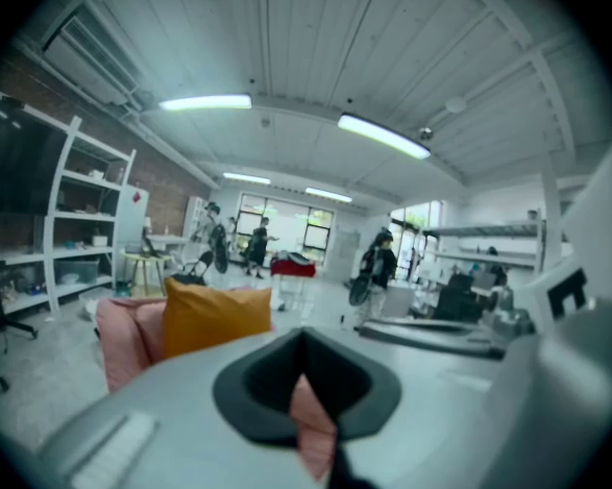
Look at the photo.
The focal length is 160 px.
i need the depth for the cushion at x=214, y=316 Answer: 38 centimetres, roughly.
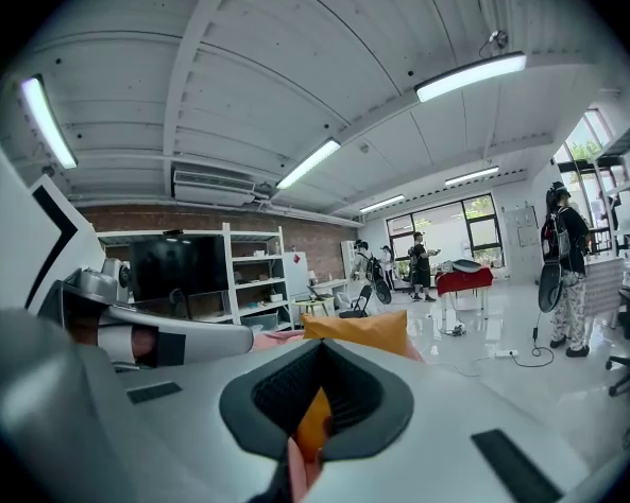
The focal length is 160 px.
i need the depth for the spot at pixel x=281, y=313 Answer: 297 centimetres, roughly.
